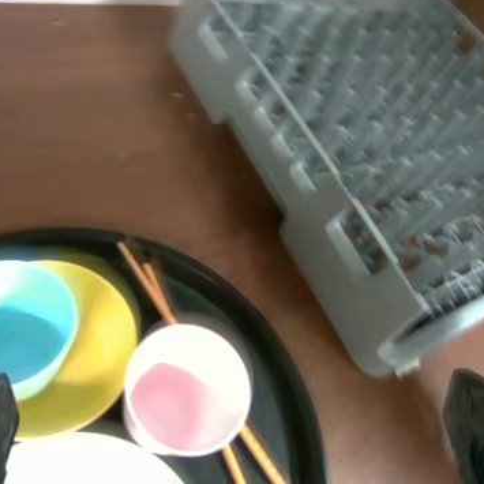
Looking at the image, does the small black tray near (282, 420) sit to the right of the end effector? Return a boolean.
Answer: True
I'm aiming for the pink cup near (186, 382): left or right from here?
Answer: Left.
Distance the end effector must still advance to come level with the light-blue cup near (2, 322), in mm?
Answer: 170 millimetres.
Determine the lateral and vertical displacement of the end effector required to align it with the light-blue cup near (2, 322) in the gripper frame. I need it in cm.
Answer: Left by 15.7 centimetres and down by 10.7 centimetres.
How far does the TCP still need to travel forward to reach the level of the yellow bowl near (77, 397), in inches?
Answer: 5.4 inches.
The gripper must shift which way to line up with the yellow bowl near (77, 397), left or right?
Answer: Left.
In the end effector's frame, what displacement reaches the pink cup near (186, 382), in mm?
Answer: Left by 33 millimetres, down by 141 millimetres and forward by 150 millimetres.
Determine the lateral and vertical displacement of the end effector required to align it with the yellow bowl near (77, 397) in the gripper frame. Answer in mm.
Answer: Left by 102 millimetres and down by 142 millimetres.
